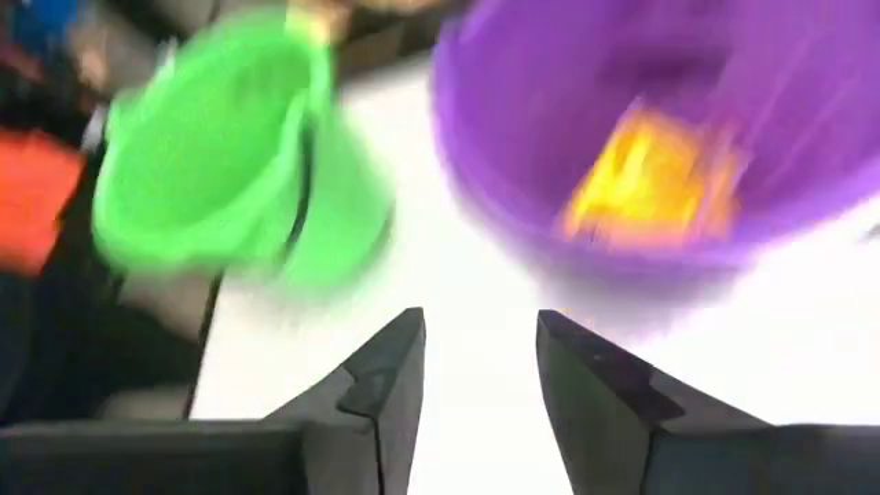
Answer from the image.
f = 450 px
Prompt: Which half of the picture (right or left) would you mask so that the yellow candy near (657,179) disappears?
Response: right

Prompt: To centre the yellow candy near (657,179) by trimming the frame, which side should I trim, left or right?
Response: left

